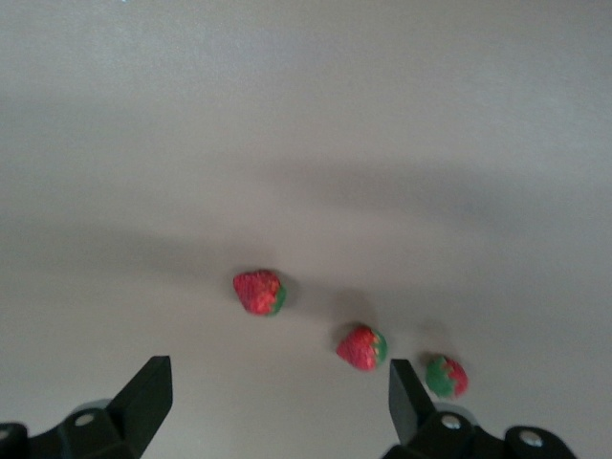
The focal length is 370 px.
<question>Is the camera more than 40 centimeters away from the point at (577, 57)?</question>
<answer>no</answer>
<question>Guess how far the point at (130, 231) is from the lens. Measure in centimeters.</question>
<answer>around 26.4 centimeters</answer>
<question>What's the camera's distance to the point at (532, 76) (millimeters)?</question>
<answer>around 235 millimeters</answer>
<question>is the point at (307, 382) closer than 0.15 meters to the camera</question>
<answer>no</answer>
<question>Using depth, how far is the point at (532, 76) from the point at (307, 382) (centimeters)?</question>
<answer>around 27.7 centimeters</answer>
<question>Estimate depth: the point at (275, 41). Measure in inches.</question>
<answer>around 8.9 inches</answer>
